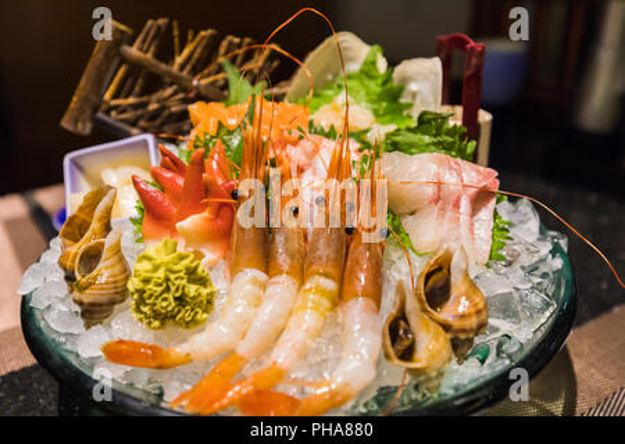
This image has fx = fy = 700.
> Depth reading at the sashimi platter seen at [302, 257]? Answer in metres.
I'd estimate 0.416 metres.
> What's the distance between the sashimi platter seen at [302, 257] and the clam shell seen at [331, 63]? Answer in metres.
It comes to 0.266 metres.
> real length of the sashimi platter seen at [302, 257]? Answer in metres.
I make the sashimi platter seen at [302, 257] about 0.319 metres.
